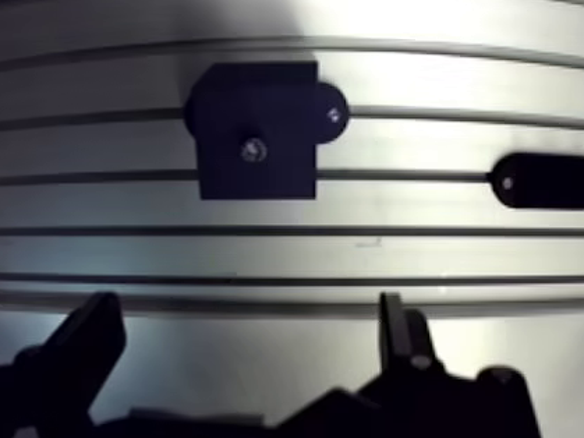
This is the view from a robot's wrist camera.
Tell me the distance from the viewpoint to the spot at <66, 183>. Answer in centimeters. 41.9 centimeters.
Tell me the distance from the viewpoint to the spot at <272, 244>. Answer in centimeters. 43.8 centimeters.
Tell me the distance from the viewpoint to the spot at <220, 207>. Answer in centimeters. 42.3 centimeters.
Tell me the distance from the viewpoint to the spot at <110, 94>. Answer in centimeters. 38.0 centimeters.
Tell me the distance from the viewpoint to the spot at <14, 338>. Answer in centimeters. 48.4 centimeters.
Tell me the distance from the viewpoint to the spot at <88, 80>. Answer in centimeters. 37.5 centimeters.
